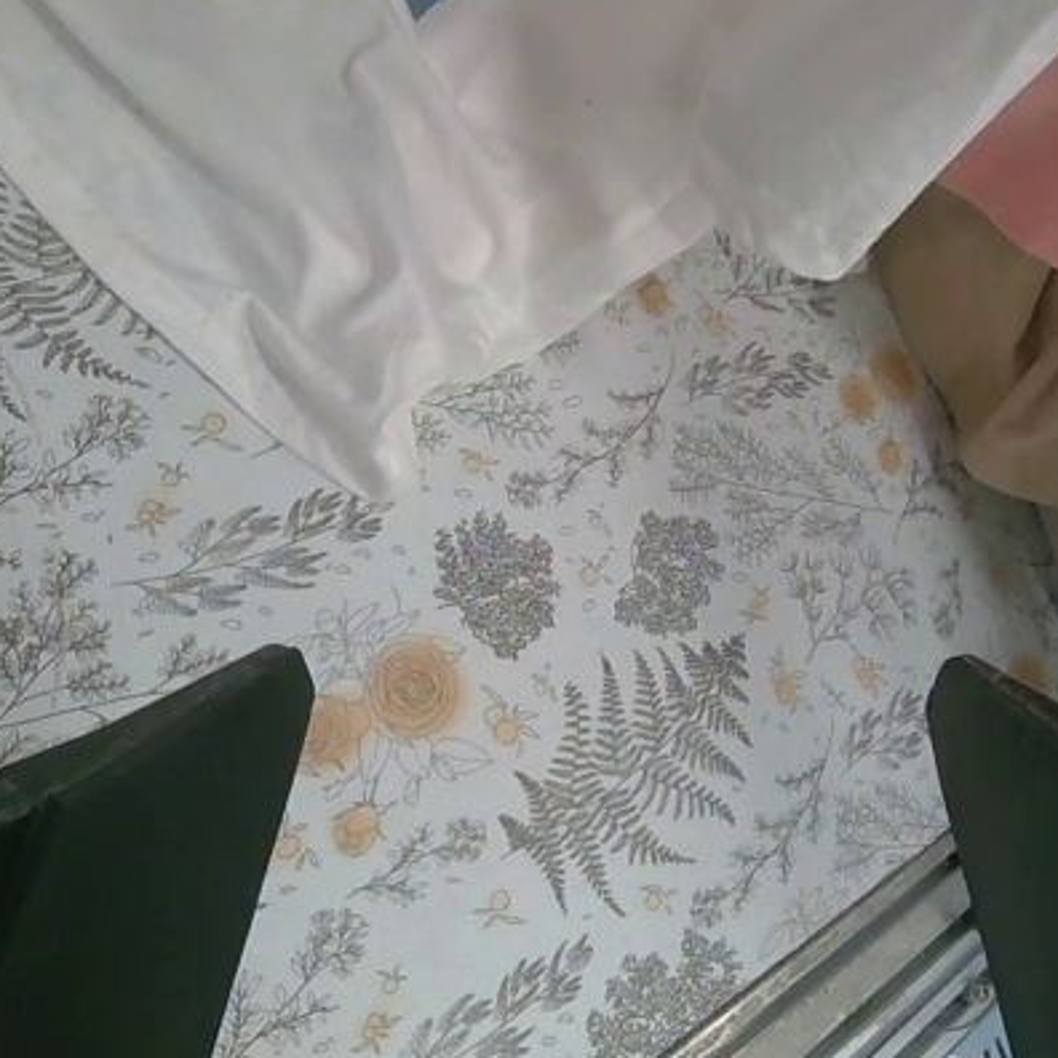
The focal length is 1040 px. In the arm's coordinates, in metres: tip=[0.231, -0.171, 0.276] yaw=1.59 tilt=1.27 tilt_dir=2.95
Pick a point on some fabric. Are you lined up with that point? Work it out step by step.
Fabric: pixel (354, 129)
Spot straight below the gripper: (193, 796)
Error right in the picture ≈ 0.021 m
Error up in the picture ≈ 0.268 m
Picture right, in the arm's axes = (cos(yaw), sin(yaw)) = (cos(1.59), sin(1.59)) = (-0.019, 1.000)
Picture up, in the arm's axes = (-sin(yaw), cos(yaw)) = (-1.000, -0.019)
Move = error right × picture right + error up × picture up = 0.021 × (-0.019, 1.000) + 0.268 × (-1.000, -0.019) = (-0.268, 0.016) m
Goal = tip + move = (0.231, -0.171) + (-0.268, 0.016) = (-0.037, -0.155) m
Length of the move = √((-0.268)² + 0.016²) = 0.268 m
Lined up (within 0.02 m)? 0.268 ≥ 0.02, so no
